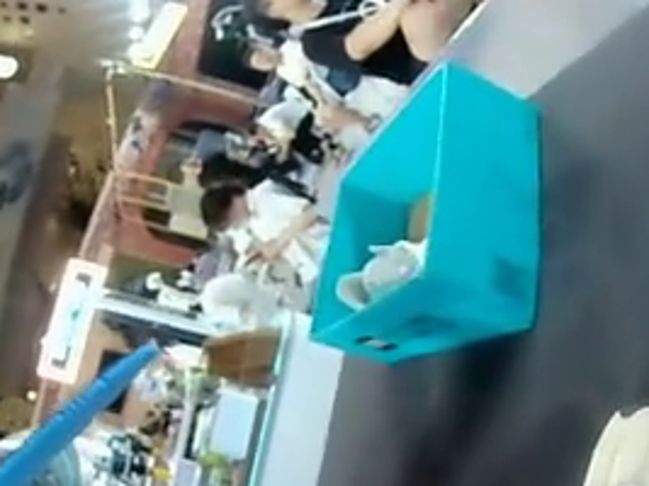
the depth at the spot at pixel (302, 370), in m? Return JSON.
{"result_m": 1.481}
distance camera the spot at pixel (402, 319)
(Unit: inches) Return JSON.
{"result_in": 23.1}
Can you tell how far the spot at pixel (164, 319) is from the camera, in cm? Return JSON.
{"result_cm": 282.2}
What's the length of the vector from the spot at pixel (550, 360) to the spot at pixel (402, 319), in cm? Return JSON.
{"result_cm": 18.6}
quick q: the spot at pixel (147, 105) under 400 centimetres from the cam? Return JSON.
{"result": false}
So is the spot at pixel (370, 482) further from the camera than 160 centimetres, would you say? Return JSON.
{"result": false}
